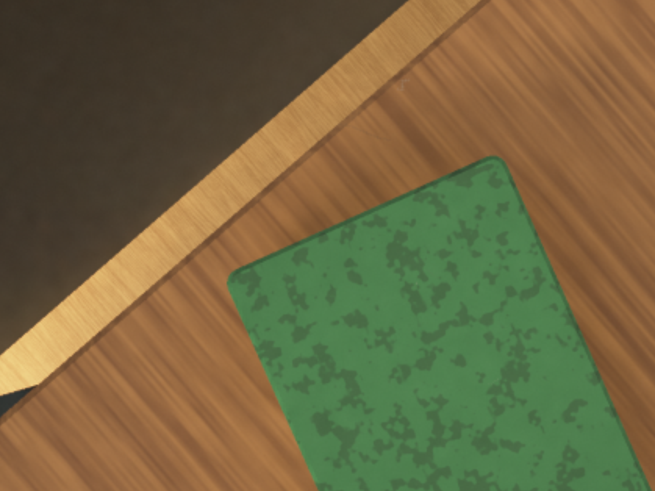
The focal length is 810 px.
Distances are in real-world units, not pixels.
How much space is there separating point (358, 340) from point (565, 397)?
43 millimetres

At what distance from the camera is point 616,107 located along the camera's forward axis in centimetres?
18.5

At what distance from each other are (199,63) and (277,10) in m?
0.086

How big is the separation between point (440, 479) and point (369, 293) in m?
0.040

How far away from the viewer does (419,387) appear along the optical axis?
159mm

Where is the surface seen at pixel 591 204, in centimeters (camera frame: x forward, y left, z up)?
(18.5, -6.2, 1.0)

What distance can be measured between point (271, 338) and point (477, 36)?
0.282 feet

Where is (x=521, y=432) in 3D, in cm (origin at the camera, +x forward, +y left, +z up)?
(15.7, -3.9, -3.7)

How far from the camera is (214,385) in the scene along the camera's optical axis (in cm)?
19.3

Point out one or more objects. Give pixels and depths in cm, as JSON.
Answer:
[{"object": "sponge", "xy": [452, 405], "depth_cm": 15.8}]

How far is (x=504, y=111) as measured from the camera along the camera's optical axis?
0.188 meters

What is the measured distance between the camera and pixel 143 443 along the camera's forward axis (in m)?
0.194

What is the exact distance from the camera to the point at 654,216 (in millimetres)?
183

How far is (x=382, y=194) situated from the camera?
19.0cm

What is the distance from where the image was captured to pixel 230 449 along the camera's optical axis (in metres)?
0.192
